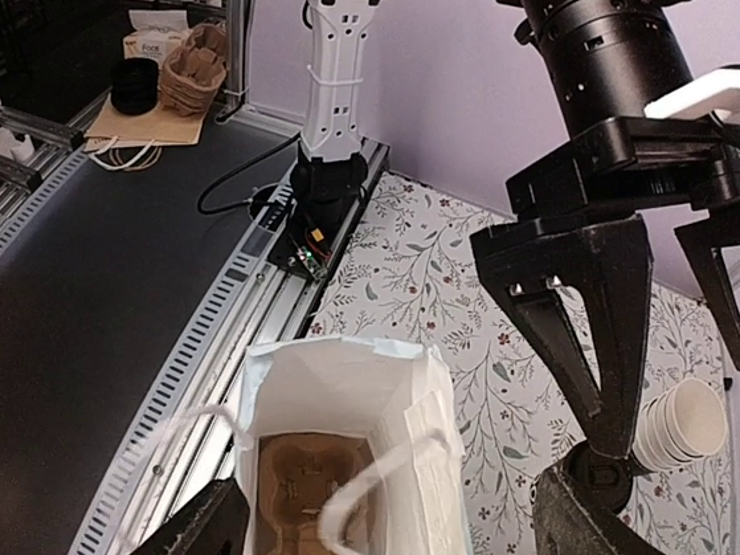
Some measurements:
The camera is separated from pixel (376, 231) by 663 mm.
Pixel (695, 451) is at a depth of 348 mm.
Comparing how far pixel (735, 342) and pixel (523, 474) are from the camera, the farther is pixel (523, 474).
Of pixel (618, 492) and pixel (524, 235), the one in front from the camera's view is pixel (524, 235).
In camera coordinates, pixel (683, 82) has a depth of 115 mm.
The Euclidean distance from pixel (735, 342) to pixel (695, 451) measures 291 mm.
